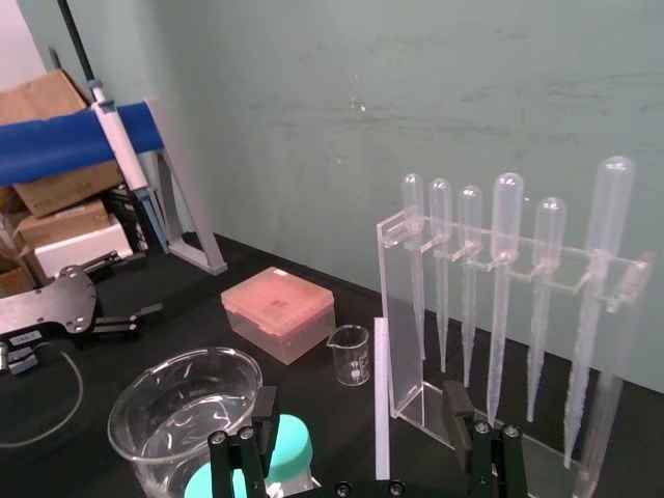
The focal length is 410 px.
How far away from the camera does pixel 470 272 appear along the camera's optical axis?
261 mm

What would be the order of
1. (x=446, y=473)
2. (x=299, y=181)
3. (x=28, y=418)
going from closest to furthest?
(x=446, y=473)
(x=28, y=418)
(x=299, y=181)

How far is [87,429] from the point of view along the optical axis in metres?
0.398

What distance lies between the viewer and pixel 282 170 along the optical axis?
103.8 centimetres

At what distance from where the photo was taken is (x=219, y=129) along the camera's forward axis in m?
1.162

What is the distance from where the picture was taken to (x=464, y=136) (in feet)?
2.173

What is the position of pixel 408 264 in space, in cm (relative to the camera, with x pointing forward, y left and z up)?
(30.6, -5.4, -0.6)

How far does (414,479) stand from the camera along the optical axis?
1.031ft

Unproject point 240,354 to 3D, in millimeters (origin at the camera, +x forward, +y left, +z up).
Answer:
(289, 68, -70)

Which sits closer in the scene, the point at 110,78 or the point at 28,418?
the point at 28,418

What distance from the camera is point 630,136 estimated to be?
51.0cm

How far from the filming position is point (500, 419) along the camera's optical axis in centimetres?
35.1

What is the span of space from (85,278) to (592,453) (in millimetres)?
433

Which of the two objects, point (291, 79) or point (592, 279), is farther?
point (291, 79)

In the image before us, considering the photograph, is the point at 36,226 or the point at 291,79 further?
the point at 36,226

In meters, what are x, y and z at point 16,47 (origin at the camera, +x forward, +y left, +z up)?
(2.004, 1.580, 1.030)

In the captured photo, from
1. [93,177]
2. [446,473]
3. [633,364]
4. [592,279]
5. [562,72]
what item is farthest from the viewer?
[93,177]

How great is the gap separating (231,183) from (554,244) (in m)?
1.134

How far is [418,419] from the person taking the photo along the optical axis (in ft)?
1.171

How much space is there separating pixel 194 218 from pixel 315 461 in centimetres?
42.2

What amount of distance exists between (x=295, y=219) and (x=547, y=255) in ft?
2.967

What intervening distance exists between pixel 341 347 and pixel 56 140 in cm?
44.8

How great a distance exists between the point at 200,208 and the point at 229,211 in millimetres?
700
